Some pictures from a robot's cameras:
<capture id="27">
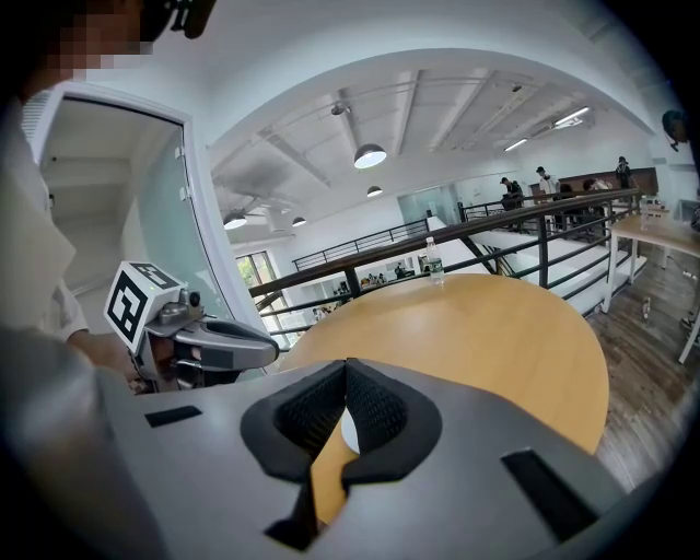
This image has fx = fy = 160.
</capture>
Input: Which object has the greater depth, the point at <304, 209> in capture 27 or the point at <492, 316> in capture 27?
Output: the point at <304, 209> in capture 27
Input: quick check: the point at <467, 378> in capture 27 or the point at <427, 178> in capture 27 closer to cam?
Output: the point at <467, 378> in capture 27
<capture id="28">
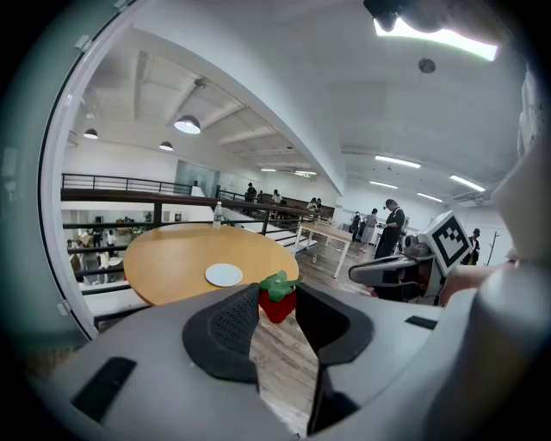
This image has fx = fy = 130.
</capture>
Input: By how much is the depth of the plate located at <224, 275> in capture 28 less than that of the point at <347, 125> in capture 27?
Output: 2.31 m
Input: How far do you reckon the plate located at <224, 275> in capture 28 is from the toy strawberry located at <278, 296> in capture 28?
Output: 0.48 m
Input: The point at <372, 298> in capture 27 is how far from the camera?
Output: 0.87 m
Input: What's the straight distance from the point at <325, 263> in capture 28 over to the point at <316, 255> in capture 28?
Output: 0.40 m
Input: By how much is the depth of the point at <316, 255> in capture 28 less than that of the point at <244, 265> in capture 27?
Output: 2.30 m
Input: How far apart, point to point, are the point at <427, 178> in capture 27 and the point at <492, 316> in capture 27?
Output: 6.44 m
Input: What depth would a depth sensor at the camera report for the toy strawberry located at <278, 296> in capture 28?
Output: 0.10 m
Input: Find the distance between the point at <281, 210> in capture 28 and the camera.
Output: 2.06 m
